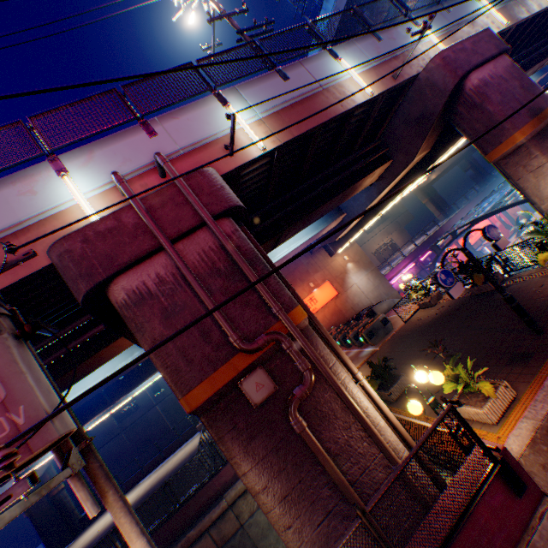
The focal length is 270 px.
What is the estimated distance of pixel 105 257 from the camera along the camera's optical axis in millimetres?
5770

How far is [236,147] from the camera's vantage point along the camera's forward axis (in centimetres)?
824

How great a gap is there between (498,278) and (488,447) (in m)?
10.4

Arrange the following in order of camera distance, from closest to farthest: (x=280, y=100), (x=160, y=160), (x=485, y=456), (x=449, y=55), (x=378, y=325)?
(x=485, y=456) → (x=160, y=160) → (x=280, y=100) → (x=449, y=55) → (x=378, y=325)

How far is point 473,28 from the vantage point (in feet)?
42.0

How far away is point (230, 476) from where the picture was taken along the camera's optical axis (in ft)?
42.5

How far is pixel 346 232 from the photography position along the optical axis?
22.1 metres

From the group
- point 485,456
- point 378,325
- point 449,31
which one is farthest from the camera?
point 378,325

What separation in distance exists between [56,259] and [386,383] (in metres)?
10.9

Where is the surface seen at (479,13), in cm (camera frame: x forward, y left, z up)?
(1323, -995, 1259)

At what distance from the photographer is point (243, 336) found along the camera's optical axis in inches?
233

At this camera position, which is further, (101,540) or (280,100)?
(101,540)

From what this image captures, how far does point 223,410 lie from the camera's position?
17.9ft

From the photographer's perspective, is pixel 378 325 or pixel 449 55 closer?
pixel 449 55

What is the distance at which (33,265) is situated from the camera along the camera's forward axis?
6.22m

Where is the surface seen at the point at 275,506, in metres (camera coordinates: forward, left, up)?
(5.18, -0.02, -4.39)

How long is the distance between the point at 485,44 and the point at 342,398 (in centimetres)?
1474

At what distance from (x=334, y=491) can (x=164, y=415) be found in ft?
142

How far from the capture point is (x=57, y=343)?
8820mm

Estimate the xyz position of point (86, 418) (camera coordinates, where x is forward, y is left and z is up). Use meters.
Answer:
(21.97, 15.00, -11.57)

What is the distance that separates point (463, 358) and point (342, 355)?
218 inches

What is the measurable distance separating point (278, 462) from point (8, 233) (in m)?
7.81

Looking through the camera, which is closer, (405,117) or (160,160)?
(160,160)
